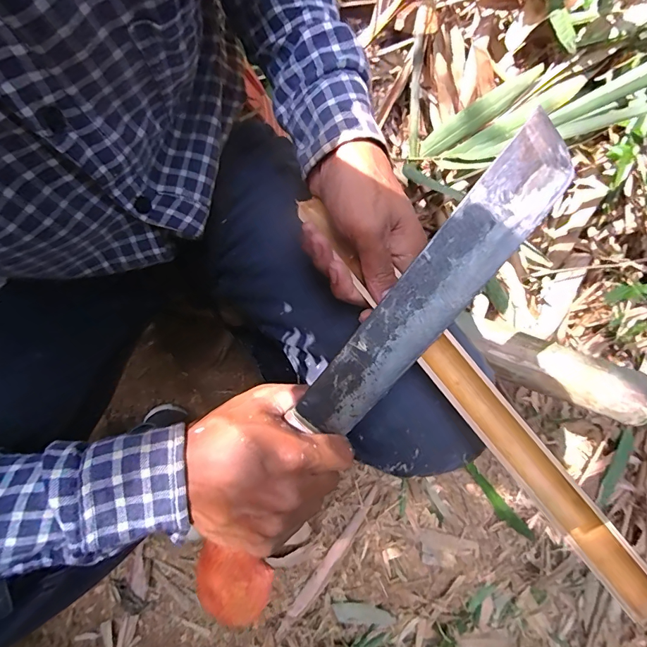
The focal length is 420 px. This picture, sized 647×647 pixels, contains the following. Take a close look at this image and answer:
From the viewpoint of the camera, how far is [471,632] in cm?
114.8

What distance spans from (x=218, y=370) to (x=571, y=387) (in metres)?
0.530

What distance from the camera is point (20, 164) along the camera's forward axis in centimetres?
24.5

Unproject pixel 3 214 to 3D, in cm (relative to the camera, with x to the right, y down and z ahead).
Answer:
(-19.3, -6.6, 24.8)

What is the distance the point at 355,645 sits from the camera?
1.068m

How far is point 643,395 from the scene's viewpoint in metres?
0.564

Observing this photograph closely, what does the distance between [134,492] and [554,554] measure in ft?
4.366

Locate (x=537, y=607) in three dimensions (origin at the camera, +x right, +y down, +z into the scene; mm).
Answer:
(685, 909, 1371)

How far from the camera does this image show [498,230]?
26.6 centimetres

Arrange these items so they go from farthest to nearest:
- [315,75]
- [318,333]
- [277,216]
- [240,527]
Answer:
1. [277,216]
2. [318,333]
3. [315,75]
4. [240,527]

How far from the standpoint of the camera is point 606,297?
98.3 centimetres

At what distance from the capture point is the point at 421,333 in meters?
0.276

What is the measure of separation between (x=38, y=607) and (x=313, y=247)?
36.5 cm

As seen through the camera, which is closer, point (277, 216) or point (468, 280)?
point (468, 280)

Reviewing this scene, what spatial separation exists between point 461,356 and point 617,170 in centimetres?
73.0

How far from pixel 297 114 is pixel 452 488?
3.193 feet

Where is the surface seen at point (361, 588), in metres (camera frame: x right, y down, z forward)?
(0.085, 0.589, 0.948)

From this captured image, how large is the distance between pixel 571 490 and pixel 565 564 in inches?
49.95

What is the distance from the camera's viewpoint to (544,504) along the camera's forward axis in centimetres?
26.2

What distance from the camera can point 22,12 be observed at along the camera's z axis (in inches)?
7.26

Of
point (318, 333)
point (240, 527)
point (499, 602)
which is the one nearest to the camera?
point (240, 527)

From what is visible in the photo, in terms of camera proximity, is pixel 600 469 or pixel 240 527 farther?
pixel 600 469

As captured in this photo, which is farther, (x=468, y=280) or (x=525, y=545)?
(x=525, y=545)
